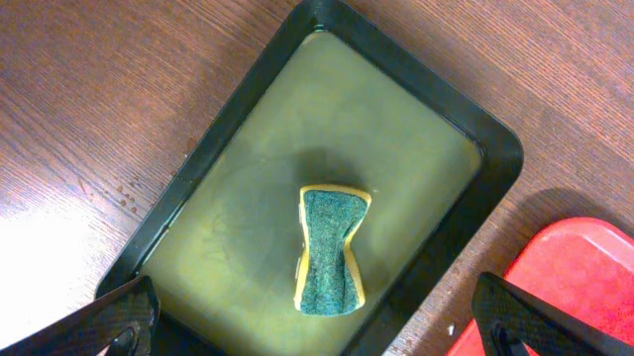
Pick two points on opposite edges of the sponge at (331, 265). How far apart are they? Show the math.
Actual size ~ 9.4 cm
Opposite edges: (328, 316), (336, 185)
Size in pixels = sqrt((336 - 328)**2 + (316 - 185)**2) = 131 px
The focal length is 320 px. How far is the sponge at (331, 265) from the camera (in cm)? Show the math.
Depth = focal length * actual size / size in pixels = 320 * 9.4 / 131 = 23.0 cm
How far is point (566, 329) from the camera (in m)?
0.062
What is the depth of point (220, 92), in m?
0.250
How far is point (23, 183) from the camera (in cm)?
24.8
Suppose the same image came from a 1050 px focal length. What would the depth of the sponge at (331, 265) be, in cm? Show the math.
Depth = focal length * actual size / size in pixels = 1050 * 9.4 / 131 = 75.3 cm
